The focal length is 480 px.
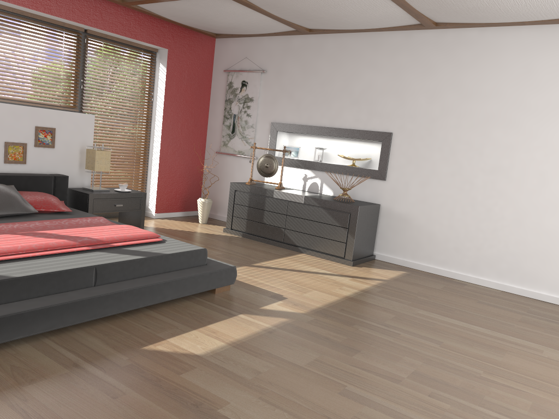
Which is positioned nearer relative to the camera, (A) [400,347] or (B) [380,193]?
(A) [400,347]

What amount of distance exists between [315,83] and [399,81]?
3.37 ft

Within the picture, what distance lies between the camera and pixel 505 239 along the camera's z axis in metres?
4.51

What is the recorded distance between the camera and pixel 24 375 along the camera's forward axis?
6.95ft

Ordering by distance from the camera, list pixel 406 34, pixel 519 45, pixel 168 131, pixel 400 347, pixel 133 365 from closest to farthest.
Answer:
pixel 133 365
pixel 400 347
pixel 519 45
pixel 406 34
pixel 168 131

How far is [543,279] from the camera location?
14.2 ft

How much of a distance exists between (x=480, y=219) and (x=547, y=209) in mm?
579

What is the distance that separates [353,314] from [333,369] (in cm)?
92

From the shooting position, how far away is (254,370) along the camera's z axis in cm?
241

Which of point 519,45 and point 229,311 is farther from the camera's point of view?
point 519,45

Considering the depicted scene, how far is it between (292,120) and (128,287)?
3513 millimetres

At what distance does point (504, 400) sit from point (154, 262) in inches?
84.8

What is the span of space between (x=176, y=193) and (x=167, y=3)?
247 cm

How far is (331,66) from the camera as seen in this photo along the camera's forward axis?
5500 millimetres

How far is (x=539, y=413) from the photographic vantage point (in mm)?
2304

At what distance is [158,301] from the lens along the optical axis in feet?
9.95

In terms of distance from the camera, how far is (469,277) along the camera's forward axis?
470 cm

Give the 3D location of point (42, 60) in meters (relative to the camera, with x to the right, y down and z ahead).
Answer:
(-2.39, -1.50, 4.88)

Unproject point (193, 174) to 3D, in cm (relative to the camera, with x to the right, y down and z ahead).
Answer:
(-117, -47, 661)

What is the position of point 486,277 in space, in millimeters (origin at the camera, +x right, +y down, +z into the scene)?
(1978, 649, 4623)

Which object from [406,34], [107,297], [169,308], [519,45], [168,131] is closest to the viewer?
[107,297]

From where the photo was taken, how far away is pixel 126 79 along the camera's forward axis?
5785mm

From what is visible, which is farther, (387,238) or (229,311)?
(387,238)
